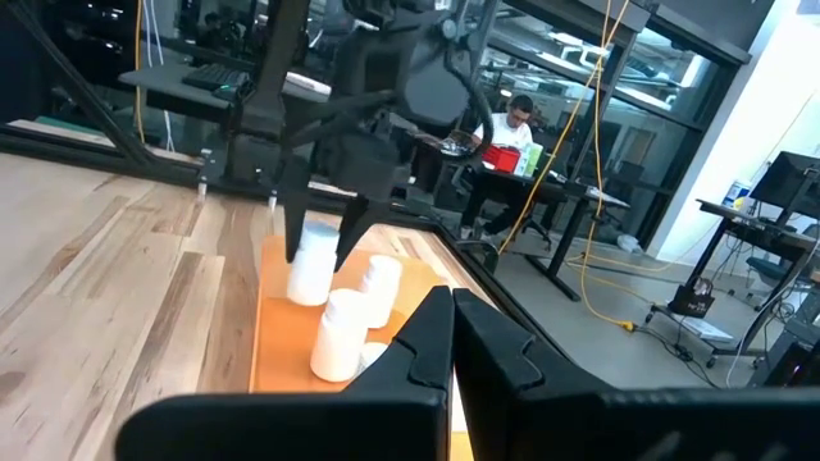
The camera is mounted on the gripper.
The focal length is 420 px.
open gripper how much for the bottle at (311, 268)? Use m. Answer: 0.038 metres.
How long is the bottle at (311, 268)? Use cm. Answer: 8.1 centimetres.
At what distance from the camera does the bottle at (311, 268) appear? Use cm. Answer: 39.0 centimetres.
